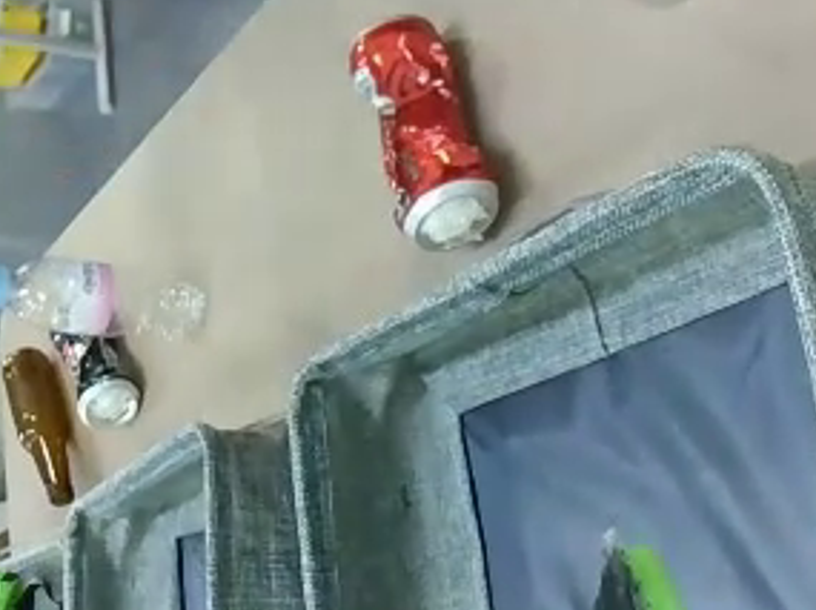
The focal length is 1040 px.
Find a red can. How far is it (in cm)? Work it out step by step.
Location: (428, 127)
Edge pixels: (382, 147), (472, 119)
Apparent span = sqrt((472 - 382)^2 + (147 - 119)^2) = 94 px
True span: about 4.9 cm
Distance = focal length * true span / apparent span = 1040 * 4.9 / 94 = 54.2 cm
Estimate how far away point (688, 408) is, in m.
0.398
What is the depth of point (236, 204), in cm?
76.6
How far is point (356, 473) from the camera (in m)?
0.518
